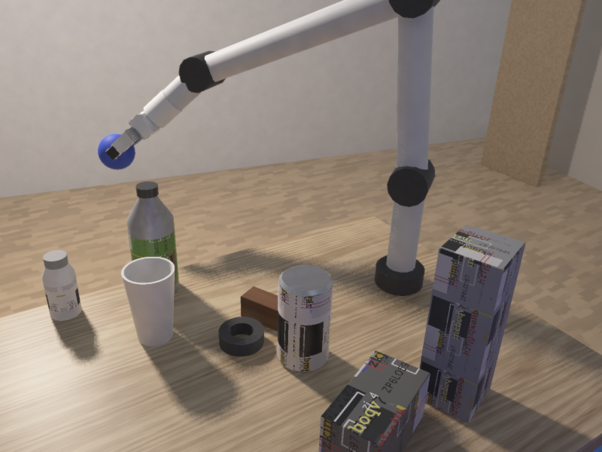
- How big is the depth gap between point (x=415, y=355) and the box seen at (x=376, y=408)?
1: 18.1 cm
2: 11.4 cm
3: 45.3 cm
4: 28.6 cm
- 1
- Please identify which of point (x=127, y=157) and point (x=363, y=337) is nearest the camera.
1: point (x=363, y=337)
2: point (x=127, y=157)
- 1
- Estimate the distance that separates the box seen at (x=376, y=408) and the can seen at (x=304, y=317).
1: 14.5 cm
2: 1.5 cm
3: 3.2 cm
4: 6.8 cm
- 1
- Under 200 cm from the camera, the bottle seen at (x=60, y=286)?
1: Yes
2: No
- 1
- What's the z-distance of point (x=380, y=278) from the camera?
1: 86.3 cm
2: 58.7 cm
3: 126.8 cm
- 1
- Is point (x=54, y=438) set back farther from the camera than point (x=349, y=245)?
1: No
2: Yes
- 1
